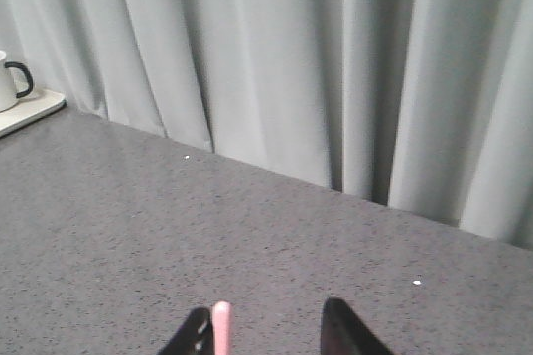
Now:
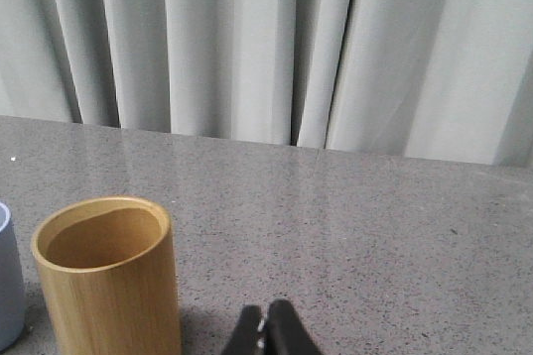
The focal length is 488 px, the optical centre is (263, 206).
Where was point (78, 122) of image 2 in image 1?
[338, 187]
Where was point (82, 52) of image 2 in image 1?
[362, 112]
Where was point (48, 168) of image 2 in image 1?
[306, 278]
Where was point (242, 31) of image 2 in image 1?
out of view
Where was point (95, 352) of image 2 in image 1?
out of view
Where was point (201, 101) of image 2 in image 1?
[522, 197]
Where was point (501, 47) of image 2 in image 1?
out of view
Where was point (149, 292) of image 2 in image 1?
out of view
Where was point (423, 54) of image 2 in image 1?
out of view
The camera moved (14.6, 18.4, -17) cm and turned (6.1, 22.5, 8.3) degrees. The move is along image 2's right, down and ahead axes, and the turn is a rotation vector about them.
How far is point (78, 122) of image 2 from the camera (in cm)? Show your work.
Match in image 1: (338, 187)
Lens distortion: small
Without the rotation = (338, 187) rotated by (-6.1, -22.5, -8.3) degrees = (144, 243)
Shift in y = 243 - 122 = 121 px
Pixels from centre = 243 - 206 = 37 px
Depth = (focal length * move down - pixels from centre * move ahead) / shift = (488 * 18.4 - 37 * (-17)) / 121 = (8979.2 - (-629)) / 121 = 9608.2 / 121 = 79.4 cm
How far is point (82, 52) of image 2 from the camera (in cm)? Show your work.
Match in image 1: (362, 112)
Lens distortion: small
Without the rotation = (362, 112) rotated by (-6.1, -22.5, -8.3) degrees = (158, 166)
Shift in y = 166 - 52 = 114 px
Pixels from centre = 166 - 206 = -40 px
Depth = (focal length * move down - pixels from centre * move ahead) / shift = (488 * 18.4 - (-40) * (-17)) / 114 = (8979.2 - 680) / 114 = 8299.2 / 114 = 72.8 cm
